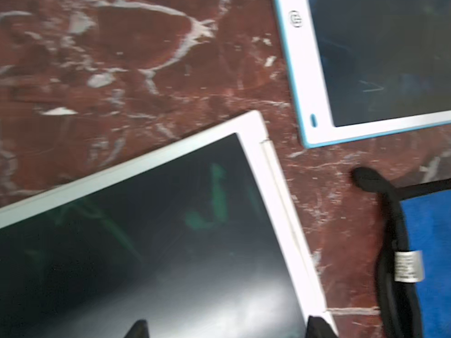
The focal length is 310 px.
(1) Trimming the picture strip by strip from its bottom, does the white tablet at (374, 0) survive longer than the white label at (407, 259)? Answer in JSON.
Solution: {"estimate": "yes"}
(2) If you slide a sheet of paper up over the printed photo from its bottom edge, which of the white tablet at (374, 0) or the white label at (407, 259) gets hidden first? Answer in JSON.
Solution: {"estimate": "the white label"}
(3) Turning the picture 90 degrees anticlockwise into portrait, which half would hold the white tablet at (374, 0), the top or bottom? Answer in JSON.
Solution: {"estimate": "top"}
